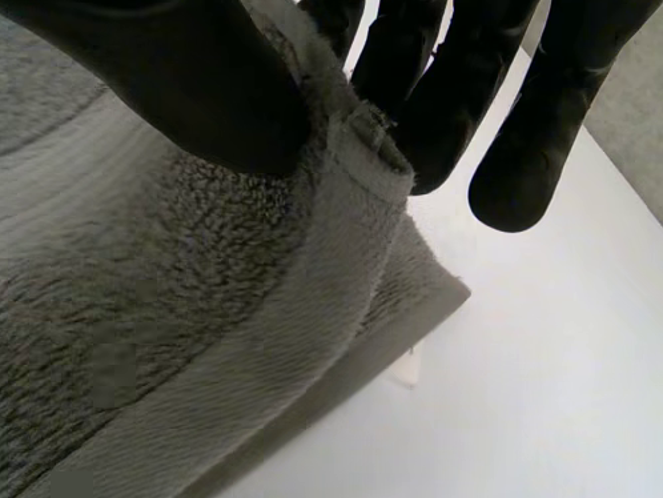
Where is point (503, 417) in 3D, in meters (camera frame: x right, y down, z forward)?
(0.091, 0.088, 0.275)

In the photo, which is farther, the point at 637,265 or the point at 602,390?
the point at 637,265

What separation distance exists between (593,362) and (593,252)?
12.5 cm

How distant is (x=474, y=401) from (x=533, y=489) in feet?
0.17

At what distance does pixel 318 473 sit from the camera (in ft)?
0.68

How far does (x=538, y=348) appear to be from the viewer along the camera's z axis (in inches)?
12.67

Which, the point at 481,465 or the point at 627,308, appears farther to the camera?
the point at 627,308

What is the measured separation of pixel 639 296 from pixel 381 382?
1.011ft

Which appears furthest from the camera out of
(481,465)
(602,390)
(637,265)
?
(637,265)

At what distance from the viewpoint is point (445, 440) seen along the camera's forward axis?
24.7cm

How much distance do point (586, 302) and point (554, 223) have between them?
0.07 meters

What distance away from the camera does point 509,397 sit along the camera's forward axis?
284mm

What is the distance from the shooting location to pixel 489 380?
0.28m

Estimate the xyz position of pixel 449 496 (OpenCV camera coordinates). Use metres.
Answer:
(0.052, 0.110, 0.234)

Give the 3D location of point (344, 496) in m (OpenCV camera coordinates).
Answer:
(0.005, 0.097, 0.209)

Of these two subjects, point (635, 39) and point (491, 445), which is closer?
point (491, 445)

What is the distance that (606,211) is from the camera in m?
0.49

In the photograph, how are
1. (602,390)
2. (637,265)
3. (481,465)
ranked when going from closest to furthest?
(481,465) < (602,390) < (637,265)

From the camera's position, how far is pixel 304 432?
0.702 ft

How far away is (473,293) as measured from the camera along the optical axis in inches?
12.54

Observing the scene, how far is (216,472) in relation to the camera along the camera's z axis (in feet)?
0.62

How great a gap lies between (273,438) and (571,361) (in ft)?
0.71
